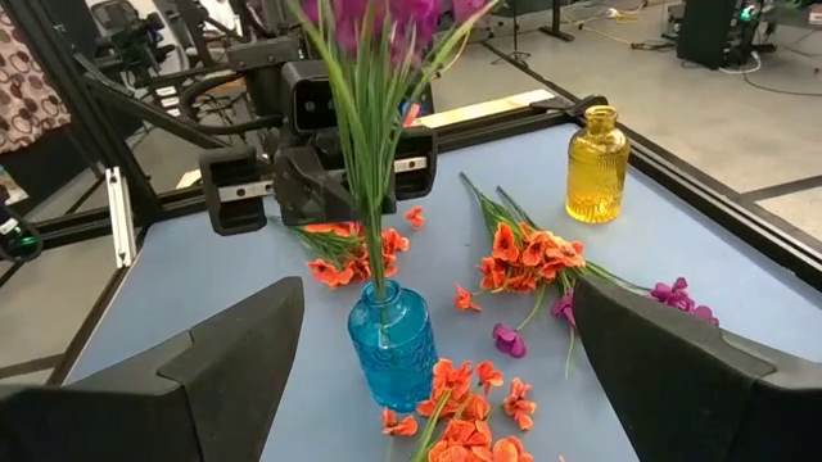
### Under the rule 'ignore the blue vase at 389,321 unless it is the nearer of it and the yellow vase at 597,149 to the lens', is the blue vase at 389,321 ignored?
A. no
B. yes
A

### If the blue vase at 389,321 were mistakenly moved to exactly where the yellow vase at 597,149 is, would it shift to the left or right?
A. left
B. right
B

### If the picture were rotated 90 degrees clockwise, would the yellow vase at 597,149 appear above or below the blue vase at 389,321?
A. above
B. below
B

